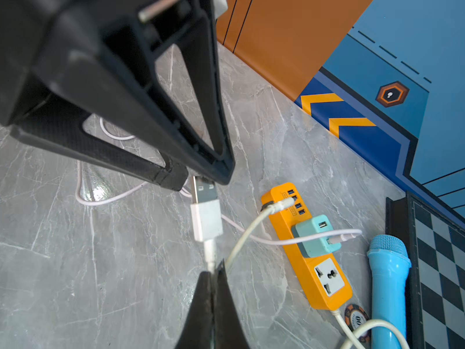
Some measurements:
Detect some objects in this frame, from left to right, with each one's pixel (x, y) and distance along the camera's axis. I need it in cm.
1. orange power strip: [282, 222], 27.9 cm
2. teal charger plug: [320, 246], 22.8 cm
3. black poker chip: [355, 316], 27.2 cm
4. blue microphone: [390, 263], 28.3 cm

